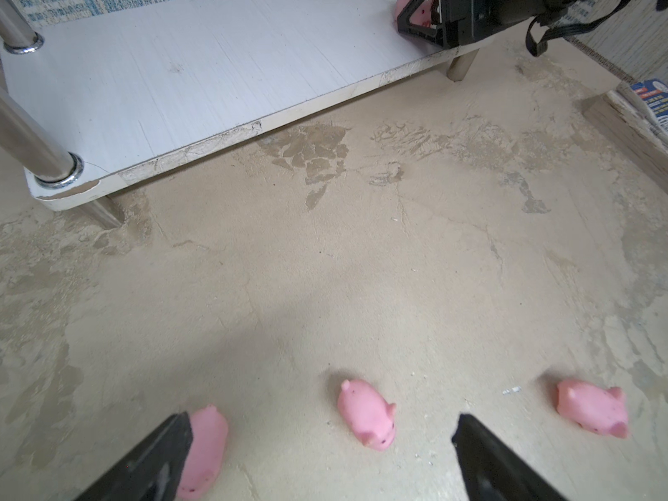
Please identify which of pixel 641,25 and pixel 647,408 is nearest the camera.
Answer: Pixel 647,408.
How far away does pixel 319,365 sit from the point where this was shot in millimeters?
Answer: 227 millimetres.
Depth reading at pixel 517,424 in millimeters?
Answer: 229 millimetres.
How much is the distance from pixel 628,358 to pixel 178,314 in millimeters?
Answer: 391 millimetres.
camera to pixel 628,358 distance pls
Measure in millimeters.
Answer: 262 millimetres.
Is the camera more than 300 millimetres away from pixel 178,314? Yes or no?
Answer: No.
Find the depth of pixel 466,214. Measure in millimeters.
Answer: 305 millimetres.
